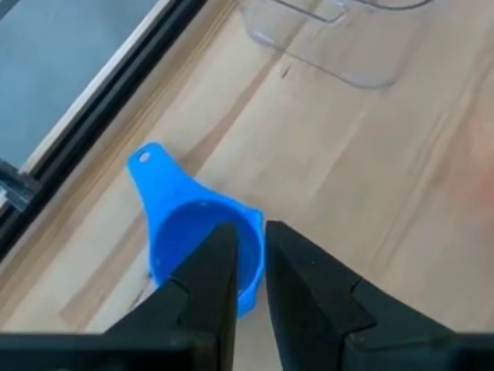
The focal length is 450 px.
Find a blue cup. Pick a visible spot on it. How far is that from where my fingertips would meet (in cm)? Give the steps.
Where the fingertips would meet: pixel (255, 244), depth ≈ 11.0 cm
Blue cup: pixel (185, 207), depth ≈ 30.6 cm
Forward = object depth - fingertip depth = 30.6 - 11.0 = 19.6 cm
Right of the fingertips ≈ -2.9 cm
Down from the fingertips ≈ 1.0 cm
Straight-line distance = sqrt(forward^2 + right^2 + down^2) = sqrt(19.6^2 + (-2.9)^2 + 1.0^2) = 19.8 cm
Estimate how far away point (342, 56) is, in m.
0.379
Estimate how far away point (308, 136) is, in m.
0.356
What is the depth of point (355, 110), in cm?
35.8
